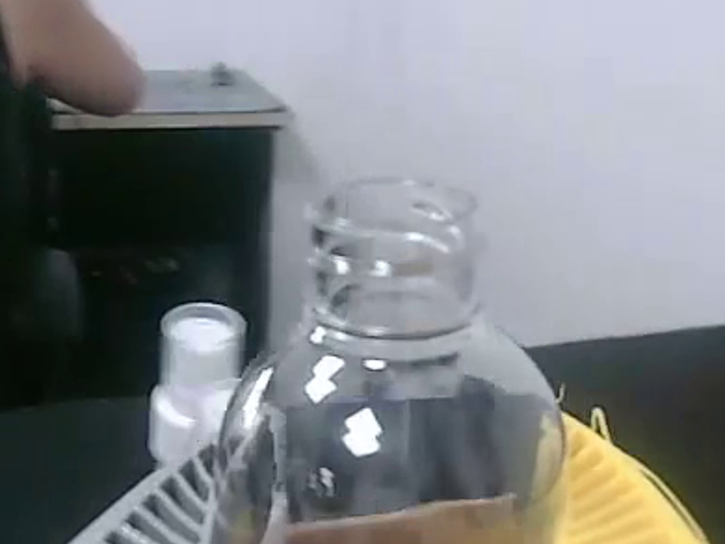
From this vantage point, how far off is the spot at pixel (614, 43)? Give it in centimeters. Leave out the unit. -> 113.4
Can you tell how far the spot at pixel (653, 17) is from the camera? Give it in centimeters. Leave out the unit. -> 106.4
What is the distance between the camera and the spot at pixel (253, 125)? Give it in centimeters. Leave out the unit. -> 161.9
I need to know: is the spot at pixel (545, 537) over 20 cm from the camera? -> no
